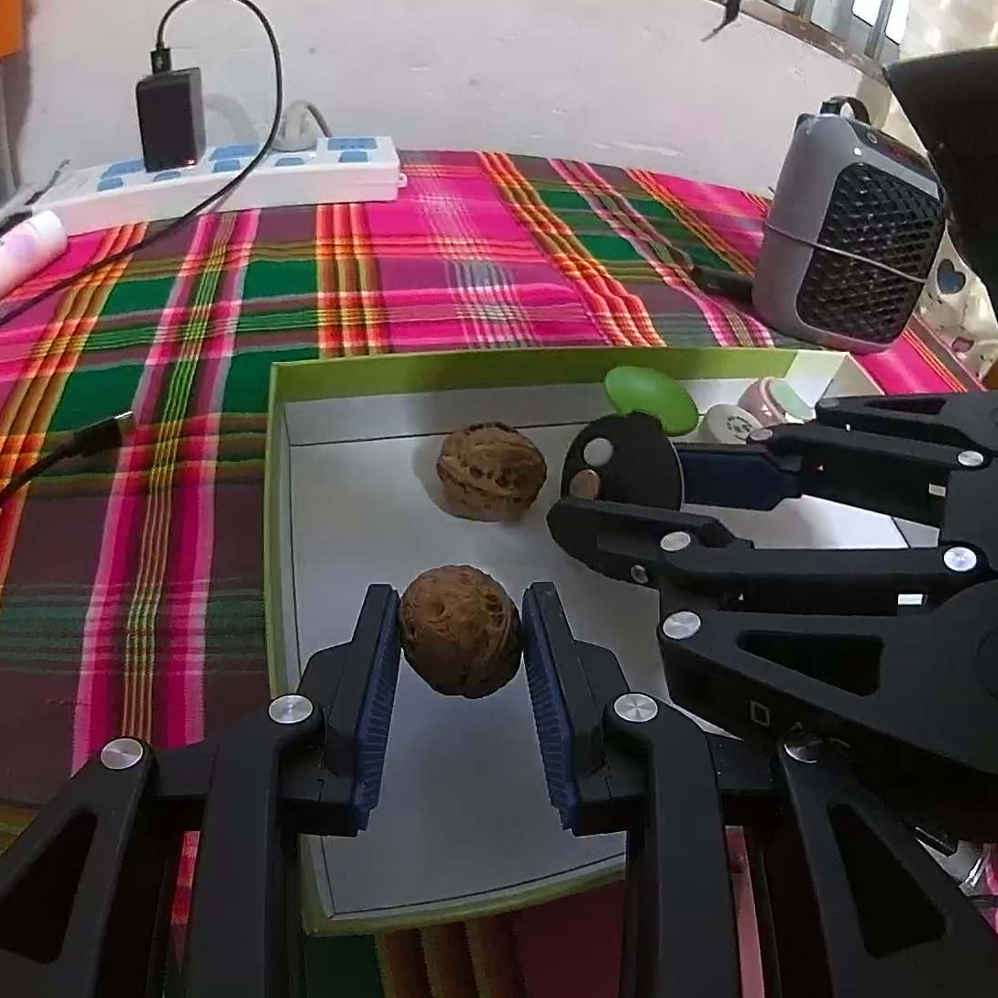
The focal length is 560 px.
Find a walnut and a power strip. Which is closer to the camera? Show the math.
Walnut: at (493, 468), depth ≈ 15.6 cm
Power strip: at (345, 167), depth ≈ 31.3 cm
Comparison: 15.6 < 31.3
Closer to the camera: walnut
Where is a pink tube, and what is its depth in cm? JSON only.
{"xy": [39, 237], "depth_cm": 24.0}
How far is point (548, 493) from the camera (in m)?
0.182
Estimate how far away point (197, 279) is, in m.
0.253
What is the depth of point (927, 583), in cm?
7.1
